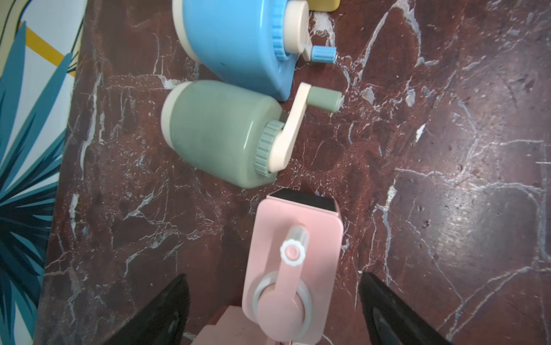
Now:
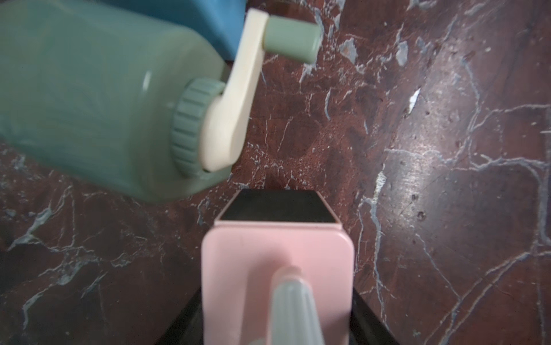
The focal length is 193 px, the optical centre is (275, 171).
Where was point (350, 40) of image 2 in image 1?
[369, 88]
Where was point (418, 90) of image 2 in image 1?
[424, 125]
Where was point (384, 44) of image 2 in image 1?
[396, 91]
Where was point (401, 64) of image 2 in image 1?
[410, 105]
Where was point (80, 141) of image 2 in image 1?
[216, 151]
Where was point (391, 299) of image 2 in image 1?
[399, 292]
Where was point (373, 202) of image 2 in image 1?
[385, 209]
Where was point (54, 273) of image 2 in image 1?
[149, 239]
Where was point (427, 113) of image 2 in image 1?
[431, 142]
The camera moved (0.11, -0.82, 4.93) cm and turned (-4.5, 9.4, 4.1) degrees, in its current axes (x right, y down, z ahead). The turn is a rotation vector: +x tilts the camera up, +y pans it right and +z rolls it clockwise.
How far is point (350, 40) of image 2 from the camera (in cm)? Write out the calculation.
Same point in image 1: (369, 88)
Lens distortion: small, but non-square pixels can throw off triangulation
Depth by eye ≈ 11.9 cm
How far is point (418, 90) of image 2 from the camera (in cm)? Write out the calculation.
Same point in image 1: (424, 125)
Lens distortion: small, but non-square pixels can throw off triangulation
Depth by eye ≈ 11.8 cm
